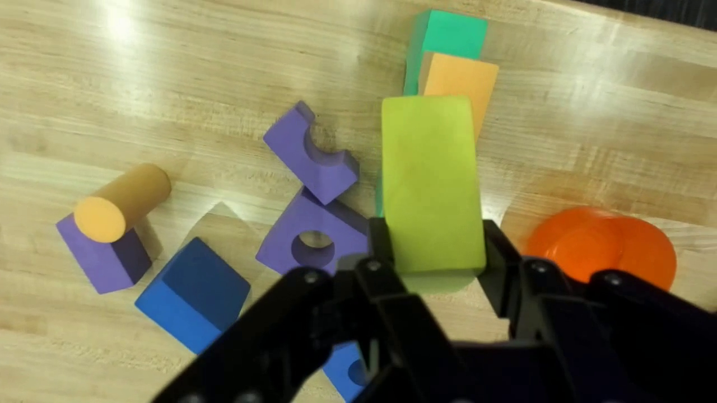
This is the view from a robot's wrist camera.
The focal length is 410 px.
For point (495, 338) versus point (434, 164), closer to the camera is point (434, 164).
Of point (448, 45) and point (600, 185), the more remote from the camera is point (600, 185).
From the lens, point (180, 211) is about thirty-nine centimetres away.
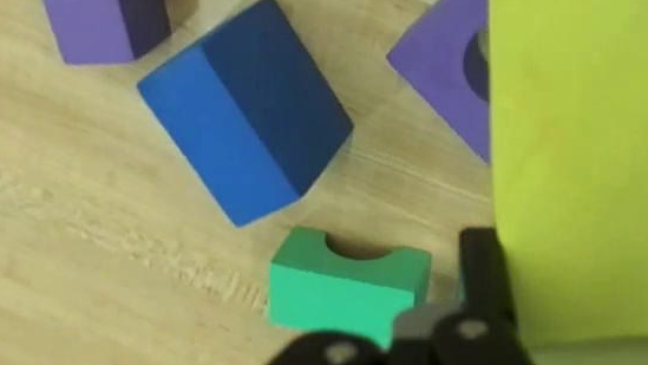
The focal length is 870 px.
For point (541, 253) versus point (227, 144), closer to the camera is point (541, 253).
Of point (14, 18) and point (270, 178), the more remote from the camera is point (14, 18).
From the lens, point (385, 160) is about forty-three centimetres away.
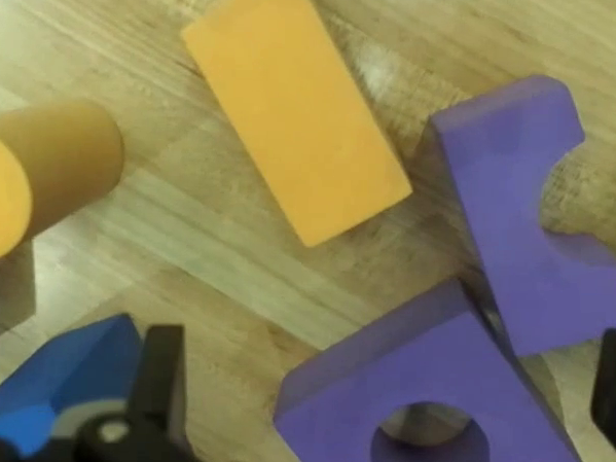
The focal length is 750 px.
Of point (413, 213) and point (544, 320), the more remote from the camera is point (413, 213).
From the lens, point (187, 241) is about twenty-eight centimetres away.
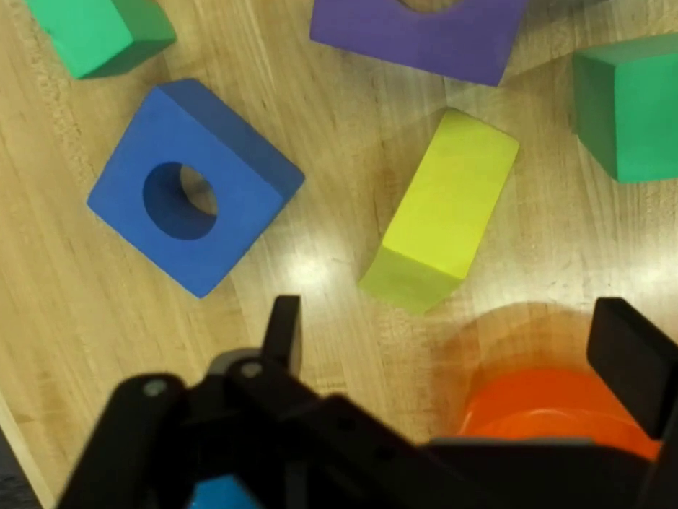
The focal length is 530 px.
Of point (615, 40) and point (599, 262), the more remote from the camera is point (599, 262).
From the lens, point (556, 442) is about nine centimetres away.
